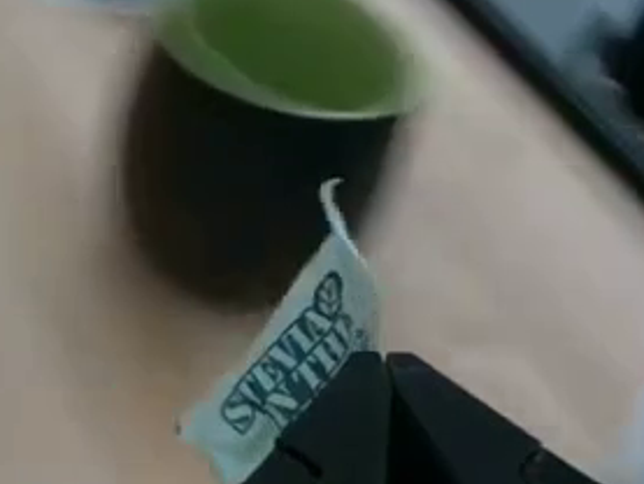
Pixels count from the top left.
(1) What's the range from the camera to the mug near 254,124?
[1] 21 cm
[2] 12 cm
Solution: [1]
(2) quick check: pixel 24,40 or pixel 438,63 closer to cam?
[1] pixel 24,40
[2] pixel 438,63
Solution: [1]
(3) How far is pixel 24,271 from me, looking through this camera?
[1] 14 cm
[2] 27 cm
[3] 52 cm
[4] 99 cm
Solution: [2]
